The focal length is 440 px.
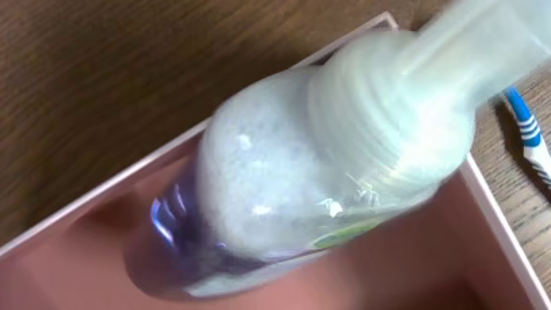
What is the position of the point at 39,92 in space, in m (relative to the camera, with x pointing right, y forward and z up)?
(-0.113, 0.225, 0.029)

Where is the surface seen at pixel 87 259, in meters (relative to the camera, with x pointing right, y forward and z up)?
(-0.094, 0.225, -0.053)

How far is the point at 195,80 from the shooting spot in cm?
22.2

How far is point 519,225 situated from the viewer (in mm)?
223

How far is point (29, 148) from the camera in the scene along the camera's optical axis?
226 mm

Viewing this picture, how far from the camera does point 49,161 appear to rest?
0.227 meters

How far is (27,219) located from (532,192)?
0.858 ft

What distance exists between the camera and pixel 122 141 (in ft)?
0.739

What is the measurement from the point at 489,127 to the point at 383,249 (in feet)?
0.275

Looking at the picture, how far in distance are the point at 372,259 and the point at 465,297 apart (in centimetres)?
5.5

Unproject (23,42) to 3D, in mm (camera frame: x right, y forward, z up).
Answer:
(-119, 223, 53)

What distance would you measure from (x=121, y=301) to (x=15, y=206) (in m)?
0.070

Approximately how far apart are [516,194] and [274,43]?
149mm

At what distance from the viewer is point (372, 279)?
0.739ft

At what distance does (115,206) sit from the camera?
22.1cm

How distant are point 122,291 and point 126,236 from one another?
0.030 metres

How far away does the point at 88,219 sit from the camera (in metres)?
0.221

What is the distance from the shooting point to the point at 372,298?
0.741 feet
